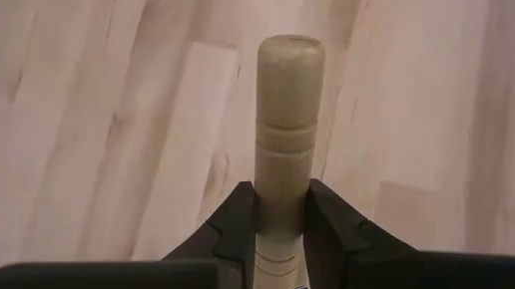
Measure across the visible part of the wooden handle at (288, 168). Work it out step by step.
Physical span ≈ 1.5 cm
Edges: (256, 168), (309, 169)
Span in pixels = √((309 - 256)² + (169 - 168)²) = 53 px
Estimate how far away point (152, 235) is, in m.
0.262
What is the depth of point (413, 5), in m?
0.279
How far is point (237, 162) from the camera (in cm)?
26.7
